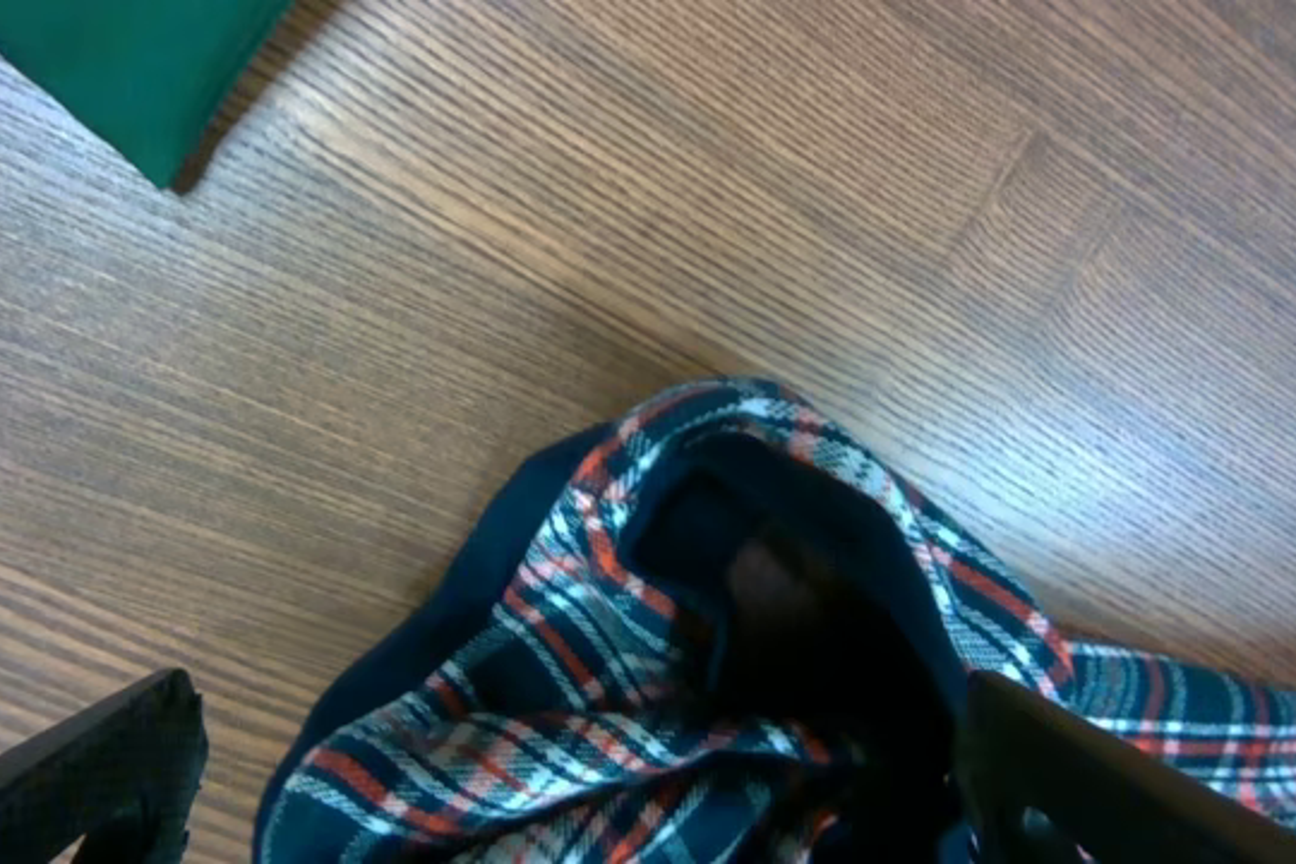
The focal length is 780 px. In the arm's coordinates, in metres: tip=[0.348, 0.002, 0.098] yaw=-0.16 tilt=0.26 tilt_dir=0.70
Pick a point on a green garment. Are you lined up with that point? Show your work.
Green garment: at (138, 61)
Spot straight below the gripper: (507, 456)
Offset right in the picture: about -0.071 m
Offset up in the picture: about 0.087 m
Picture right, in the arm's axes = (cos(yaw), sin(yaw)) = (cos(-0.16), sin(-0.16)) = (0.987, -0.159)
Picture up, in the arm's axes = (-sin(yaw), cos(yaw)) = (0.159, 0.987)
Move = offset right * picture right + offset up * picture up = -0.071 * (0.987, -0.159) + 0.087 * (0.159, 0.987) = (-0.056, 0.097) m
Target = tip + move = (0.348, 0.002) + (-0.056, 0.097) = (0.292, 0.099) m
Length of the move = sqrt((-0.056)^2 + 0.097^2) = 0.112 m
Lined up (within 0.02 m)? 0.112 >= 0.02, so no
